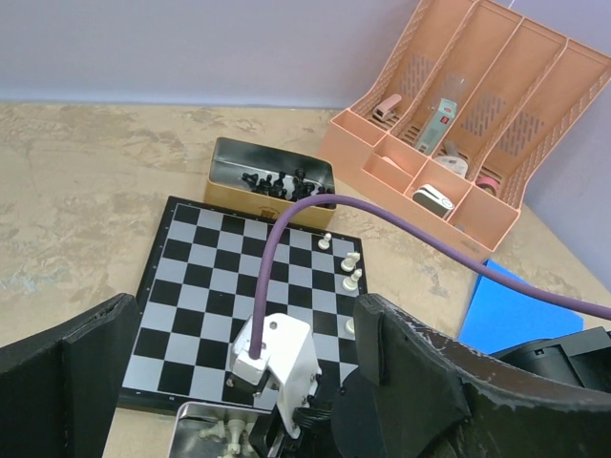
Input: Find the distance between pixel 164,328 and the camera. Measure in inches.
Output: 16.7 inches
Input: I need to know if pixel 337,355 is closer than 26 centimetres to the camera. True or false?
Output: False
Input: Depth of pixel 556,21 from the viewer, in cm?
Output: 83.4 centimetres
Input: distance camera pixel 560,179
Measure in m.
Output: 0.860 metres
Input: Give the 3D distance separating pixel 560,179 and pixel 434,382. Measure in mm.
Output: 921 millimetres
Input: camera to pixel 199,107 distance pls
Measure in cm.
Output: 73.8 centimetres
